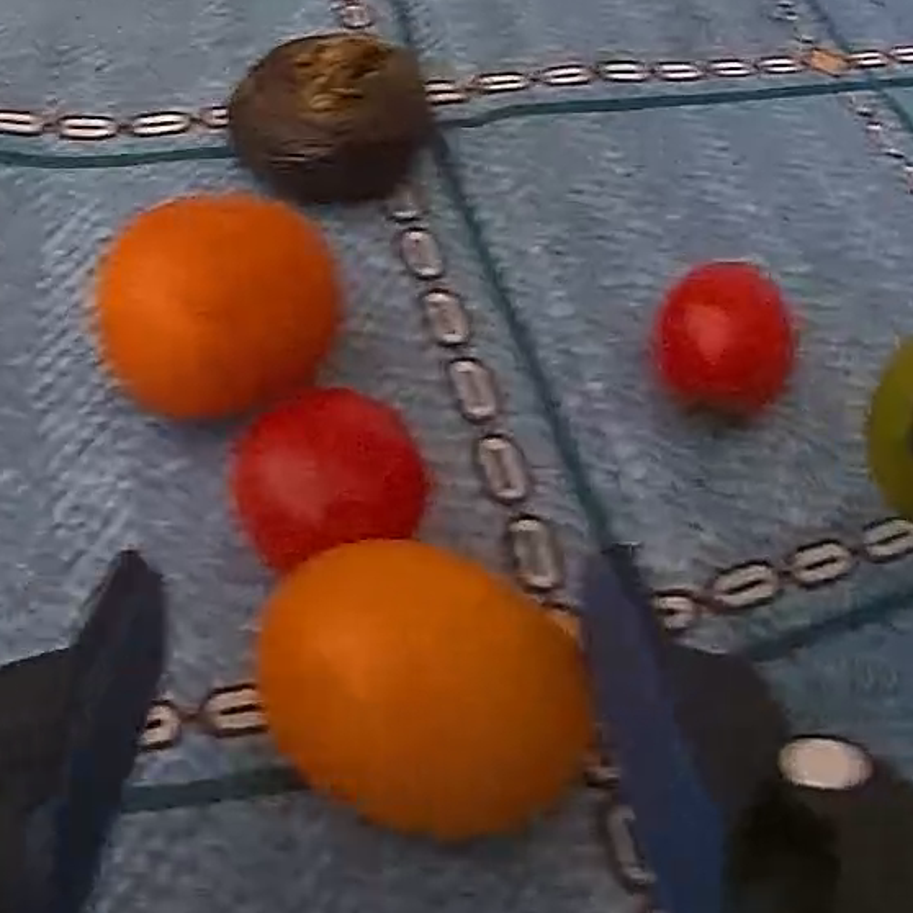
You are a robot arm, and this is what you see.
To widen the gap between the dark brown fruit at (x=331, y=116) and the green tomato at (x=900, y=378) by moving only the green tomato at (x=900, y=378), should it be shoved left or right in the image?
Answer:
right
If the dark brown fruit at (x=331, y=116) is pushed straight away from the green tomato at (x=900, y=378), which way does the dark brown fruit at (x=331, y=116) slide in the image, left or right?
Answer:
left
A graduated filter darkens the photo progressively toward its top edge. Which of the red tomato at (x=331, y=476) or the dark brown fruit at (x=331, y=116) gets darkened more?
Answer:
the dark brown fruit
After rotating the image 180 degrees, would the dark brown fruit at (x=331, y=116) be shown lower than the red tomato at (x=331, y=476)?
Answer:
yes
